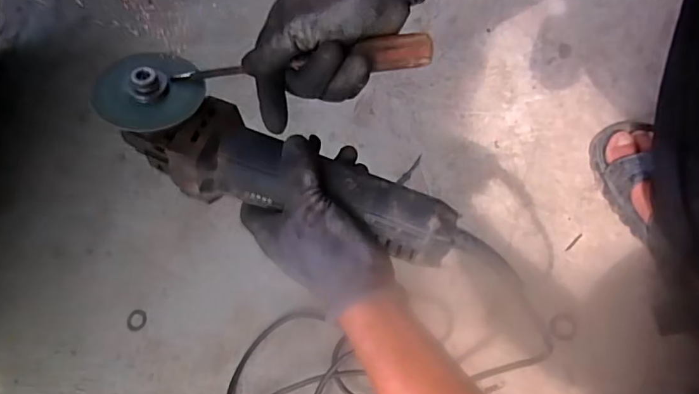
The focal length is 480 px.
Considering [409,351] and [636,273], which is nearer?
[409,351]

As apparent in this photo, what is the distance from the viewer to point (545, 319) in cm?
56.2

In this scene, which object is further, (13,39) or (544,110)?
(13,39)

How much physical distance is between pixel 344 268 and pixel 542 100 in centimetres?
46.6

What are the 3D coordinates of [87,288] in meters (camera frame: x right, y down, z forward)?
(-0.372, 0.132, 0.684)

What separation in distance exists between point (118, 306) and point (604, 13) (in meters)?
0.796

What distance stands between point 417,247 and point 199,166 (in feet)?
0.573

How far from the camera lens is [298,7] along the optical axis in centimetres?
34.4

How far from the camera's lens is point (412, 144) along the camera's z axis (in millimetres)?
676

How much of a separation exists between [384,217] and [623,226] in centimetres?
38.5

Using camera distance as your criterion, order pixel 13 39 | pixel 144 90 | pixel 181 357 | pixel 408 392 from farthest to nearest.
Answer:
1. pixel 13 39
2. pixel 181 357
3. pixel 144 90
4. pixel 408 392

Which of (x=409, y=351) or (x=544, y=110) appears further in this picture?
(x=544, y=110)

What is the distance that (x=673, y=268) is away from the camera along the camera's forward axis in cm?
48.2

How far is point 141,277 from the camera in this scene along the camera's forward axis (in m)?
0.677

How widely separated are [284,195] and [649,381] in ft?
1.557

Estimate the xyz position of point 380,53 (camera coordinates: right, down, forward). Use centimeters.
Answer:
(2.4, -10.9, 37.8)

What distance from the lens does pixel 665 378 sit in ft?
1.735

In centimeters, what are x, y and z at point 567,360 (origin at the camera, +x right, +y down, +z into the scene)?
(25.6, 19.1, 54.8)

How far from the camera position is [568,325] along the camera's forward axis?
0.557 m

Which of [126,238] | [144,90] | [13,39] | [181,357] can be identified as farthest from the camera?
[13,39]

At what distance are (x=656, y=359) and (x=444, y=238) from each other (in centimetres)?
37.1

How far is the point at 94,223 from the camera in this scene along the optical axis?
2.391 feet

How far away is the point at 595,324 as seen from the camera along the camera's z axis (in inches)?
21.72
